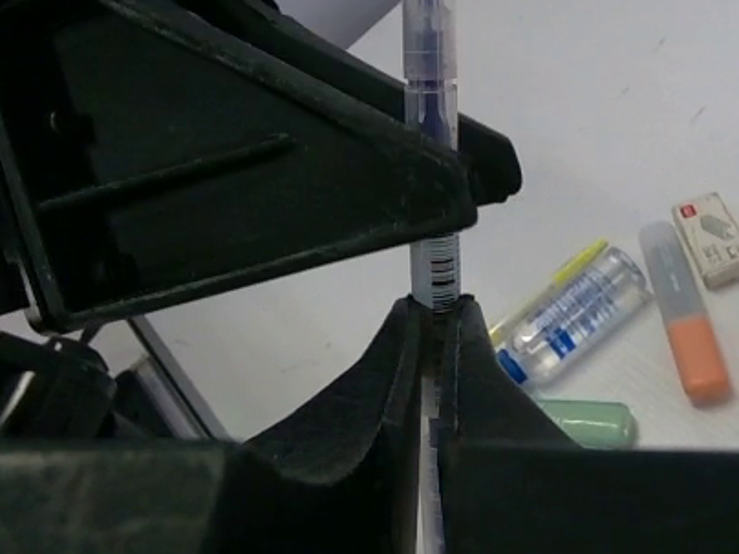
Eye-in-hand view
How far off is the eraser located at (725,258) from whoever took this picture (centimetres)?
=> ~41.2 cm
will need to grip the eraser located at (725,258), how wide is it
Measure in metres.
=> ~0.032 m
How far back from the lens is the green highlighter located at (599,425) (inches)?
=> ~15.0 in
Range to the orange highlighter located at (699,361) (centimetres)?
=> ~37.8 cm
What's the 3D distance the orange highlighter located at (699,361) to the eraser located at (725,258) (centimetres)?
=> ~6.8 cm
